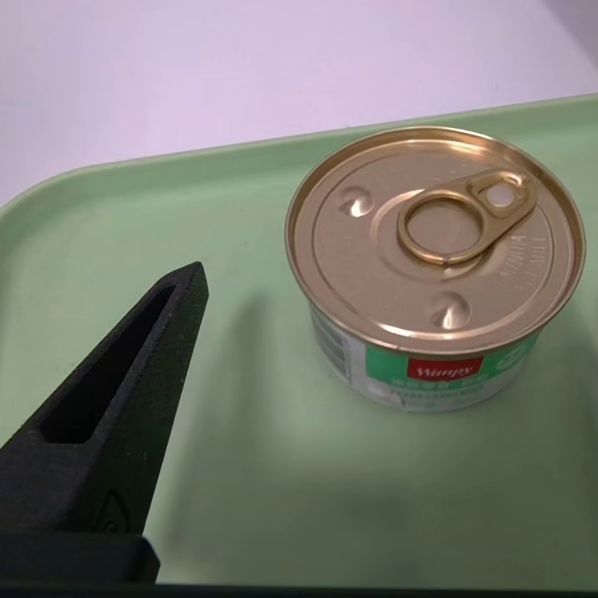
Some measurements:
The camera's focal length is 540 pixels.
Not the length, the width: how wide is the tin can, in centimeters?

~6.5 cm

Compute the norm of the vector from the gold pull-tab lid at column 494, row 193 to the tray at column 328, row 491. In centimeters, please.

~8.0 cm

